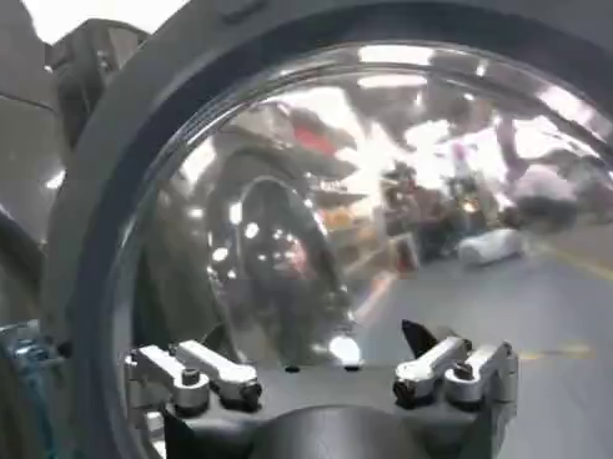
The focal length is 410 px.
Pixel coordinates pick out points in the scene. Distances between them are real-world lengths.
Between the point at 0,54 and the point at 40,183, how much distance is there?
0.148 m

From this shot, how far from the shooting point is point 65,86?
50.8 centimetres

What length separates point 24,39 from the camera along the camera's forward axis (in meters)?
0.470

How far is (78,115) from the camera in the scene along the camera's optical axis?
511mm

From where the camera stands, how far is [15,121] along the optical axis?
41.9 cm

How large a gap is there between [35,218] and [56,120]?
14.2cm

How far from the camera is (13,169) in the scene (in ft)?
1.303

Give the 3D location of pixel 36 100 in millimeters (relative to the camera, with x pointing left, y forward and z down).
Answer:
(302, 453, -145)

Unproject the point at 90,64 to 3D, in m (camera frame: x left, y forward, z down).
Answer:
(0.282, 0.532, -0.216)

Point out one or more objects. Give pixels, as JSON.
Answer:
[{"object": "bowl window", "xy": [396, 212]}]

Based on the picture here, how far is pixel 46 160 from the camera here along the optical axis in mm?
439

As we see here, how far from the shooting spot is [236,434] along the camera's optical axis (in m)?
0.132

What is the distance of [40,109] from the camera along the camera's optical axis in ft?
1.492
